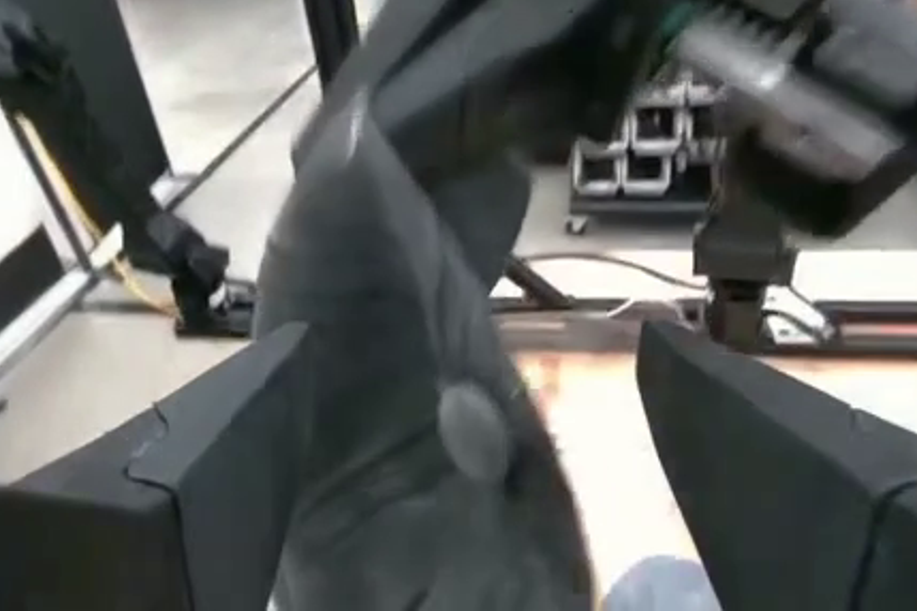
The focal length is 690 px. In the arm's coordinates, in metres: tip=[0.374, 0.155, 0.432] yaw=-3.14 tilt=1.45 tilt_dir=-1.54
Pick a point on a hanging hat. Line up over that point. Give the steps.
Hanging hat: pixel (402, 270)
Going straight down, the gripper lands at: (509, 567)
Gap right in the image ≈ -0.011 m
Gap up in the image ≈ 0.021 m
Image right, in the arm's axes = (cos(yaw), sin(yaw)) = (cos(-3.14), sin(-3.14)) = (-1.000, -0.002)
Image up, in the arm's axes = (-sin(yaw), cos(yaw)) = (0.002, -1.000)
Move = gap right × image right + gap up × image up = -0.011 × (-1.000, -0.002) + 0.021 × (0.002, -1.000) = (0.011, -0.021) m
New position = tip + move = (0.374, 0.155) + (0.011, -0.021) = (0.385, 0.134) m
Distance to move = √(0.011² + (-0.021)²) = 0.024 m
Already lined up (within 0.02 m)? 0.024 ≥ 0.02, so no
